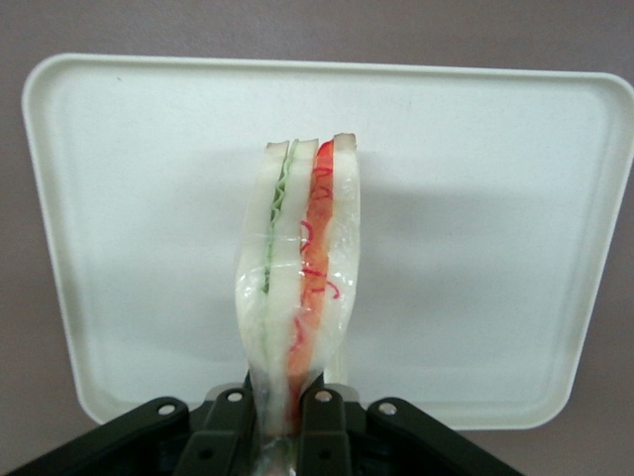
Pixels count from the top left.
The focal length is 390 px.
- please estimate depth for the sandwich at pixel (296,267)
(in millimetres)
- ~136 millimetres.
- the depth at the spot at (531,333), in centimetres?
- ~29.5 centimetres.
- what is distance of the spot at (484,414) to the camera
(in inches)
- ~12.4 inches.
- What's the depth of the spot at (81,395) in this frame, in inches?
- ~11.6 inches.
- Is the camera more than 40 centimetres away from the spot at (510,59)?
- No.
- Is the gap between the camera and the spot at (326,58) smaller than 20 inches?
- Yes.
